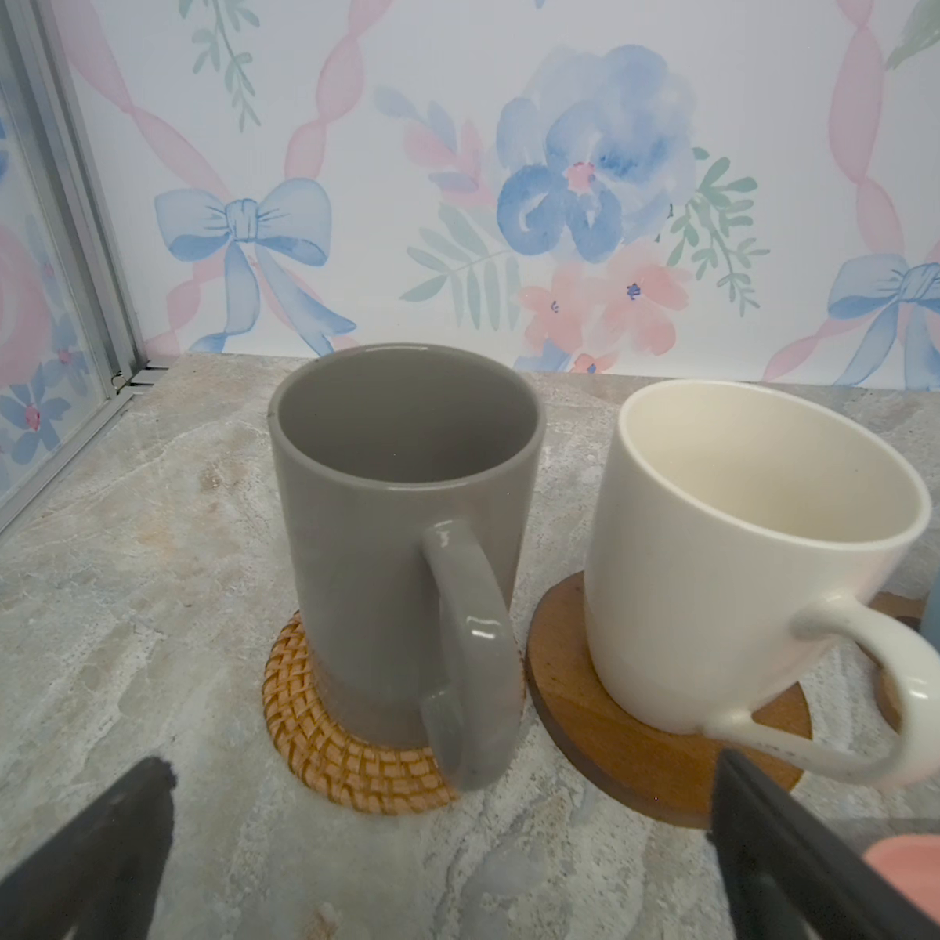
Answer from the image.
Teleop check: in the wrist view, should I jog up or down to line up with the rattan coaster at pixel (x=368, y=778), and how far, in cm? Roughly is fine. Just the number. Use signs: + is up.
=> -8
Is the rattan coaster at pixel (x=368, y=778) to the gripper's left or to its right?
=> left
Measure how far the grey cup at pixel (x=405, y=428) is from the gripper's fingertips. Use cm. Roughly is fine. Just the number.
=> 11
